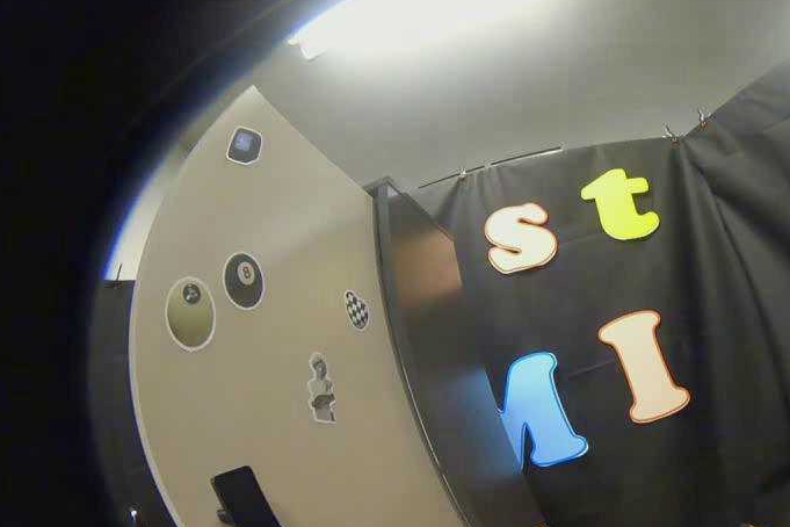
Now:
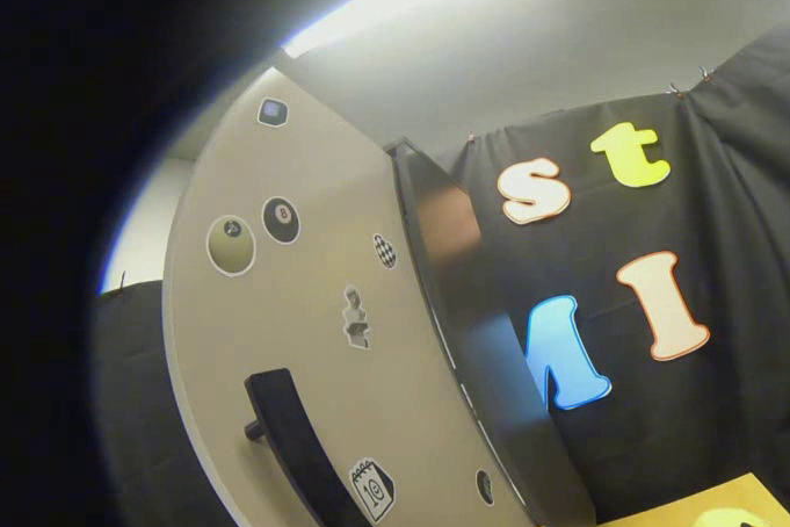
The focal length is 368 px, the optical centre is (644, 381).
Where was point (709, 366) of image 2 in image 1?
[688, 427]
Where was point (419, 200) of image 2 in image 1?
[398, 247]
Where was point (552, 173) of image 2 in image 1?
[540, 220]
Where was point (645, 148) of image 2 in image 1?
[635, 197]
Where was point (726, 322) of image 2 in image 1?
[708, 383]
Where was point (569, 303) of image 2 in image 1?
[548, 360]
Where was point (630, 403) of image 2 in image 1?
[606, 462]
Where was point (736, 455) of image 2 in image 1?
[712, 516]
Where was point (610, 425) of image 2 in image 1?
[585, 484]
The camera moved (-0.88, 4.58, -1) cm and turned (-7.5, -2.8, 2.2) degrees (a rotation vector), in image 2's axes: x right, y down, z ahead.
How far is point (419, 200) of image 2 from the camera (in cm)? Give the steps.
Same point in image 1: (398, 247)
Lens distortion: too large to triangulate
Estimated depth ~ 35.3 cm
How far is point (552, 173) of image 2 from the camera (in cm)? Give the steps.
Same point in image 1: (540, 220)
Lens distortion: too large to triangulate
Estimated depth ~ 83.5 cm
